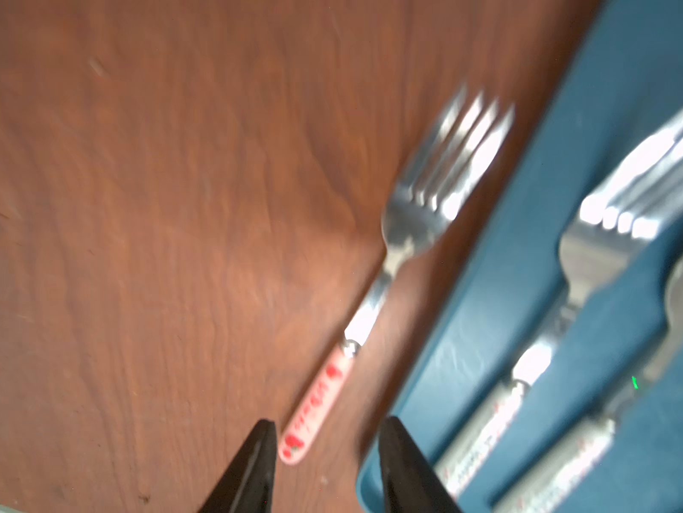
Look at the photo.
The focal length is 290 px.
In terms of distance to the camera, between the spot at (434,293) and the spot at (448,486) the larger belongs to the spot at (448,486).
The segment joining the spot at (229,281) and the spot at (434,293) has a length of 9 cm.
The estimated depth of the spot at (428,80) from the camera is 9 cm.
By my estimate, the spot at (229,281) is 13 cm from the camera.
